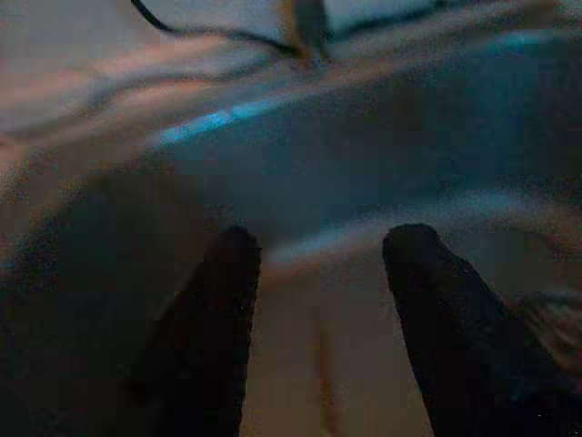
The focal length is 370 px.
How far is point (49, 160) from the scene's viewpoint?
0.29 metres

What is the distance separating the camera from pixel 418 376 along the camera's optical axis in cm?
7.6

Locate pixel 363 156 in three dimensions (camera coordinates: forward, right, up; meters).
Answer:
(0.336, 0.064, 0.056)

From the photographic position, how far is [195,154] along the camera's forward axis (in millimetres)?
301

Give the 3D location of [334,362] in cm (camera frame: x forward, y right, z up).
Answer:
(29.1, 3.3, -11.5)

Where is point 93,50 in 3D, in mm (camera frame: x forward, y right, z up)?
(327, -179, 149)

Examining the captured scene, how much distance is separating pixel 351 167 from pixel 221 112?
0.13 metres

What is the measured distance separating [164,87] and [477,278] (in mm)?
346

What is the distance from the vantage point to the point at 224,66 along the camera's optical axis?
345 mm

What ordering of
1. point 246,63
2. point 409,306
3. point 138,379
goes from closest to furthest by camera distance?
point 138,379, point 409,306, point 246,63

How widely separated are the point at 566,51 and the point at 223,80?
0.945 ft

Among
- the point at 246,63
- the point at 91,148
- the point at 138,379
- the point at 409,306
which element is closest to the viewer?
the point at 138,379

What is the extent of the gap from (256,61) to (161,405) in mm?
338

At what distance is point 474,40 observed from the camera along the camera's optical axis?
0.990 ft

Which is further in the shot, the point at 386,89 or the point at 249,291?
the point at 386,89

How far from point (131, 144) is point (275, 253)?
0.17 metres

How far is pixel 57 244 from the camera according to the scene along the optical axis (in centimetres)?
22.9

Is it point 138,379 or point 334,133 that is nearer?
point 138,379

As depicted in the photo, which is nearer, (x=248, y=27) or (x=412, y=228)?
(x=412, y=228)

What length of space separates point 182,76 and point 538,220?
36.8 centimetres

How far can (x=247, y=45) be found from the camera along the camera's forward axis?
0.34 meters

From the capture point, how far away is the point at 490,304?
0.07 meters

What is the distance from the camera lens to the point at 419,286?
0.256 feet
